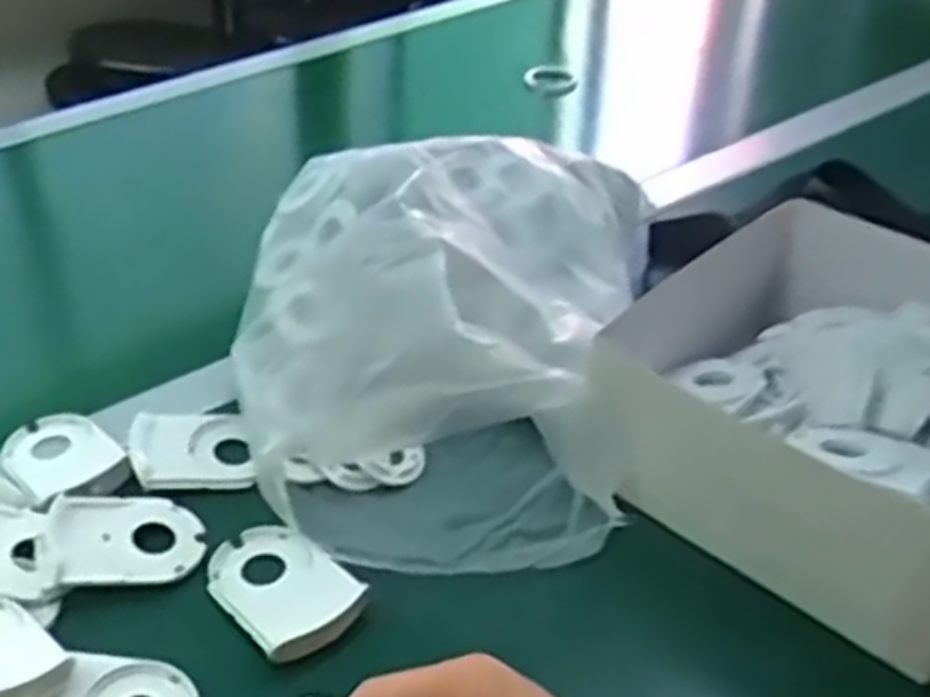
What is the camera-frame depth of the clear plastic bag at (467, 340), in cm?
59.7
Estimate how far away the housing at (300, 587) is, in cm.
50.5
